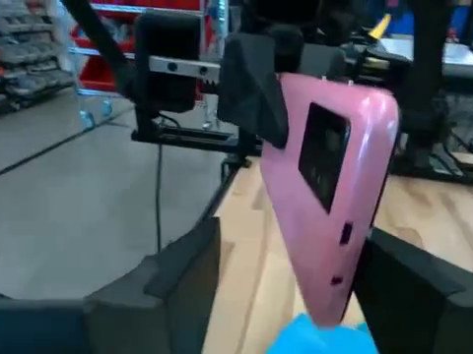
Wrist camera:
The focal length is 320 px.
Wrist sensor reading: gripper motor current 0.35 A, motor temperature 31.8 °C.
Prompt: where's the pink-cased phone at <327, 198> from the tool tip, lateral vertical and depth
Response: 1.0 centimeters right / 1.9 centimeters up / 1.4 centimeters back

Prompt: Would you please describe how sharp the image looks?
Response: Somewhat soft and blurry

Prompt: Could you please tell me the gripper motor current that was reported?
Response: The reported gripper motor current is 0.35 A.

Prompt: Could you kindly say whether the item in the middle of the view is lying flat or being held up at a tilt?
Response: Held up at a tilt

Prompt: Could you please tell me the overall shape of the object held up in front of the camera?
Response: It is a flat, thin rectangle with rounded corners.

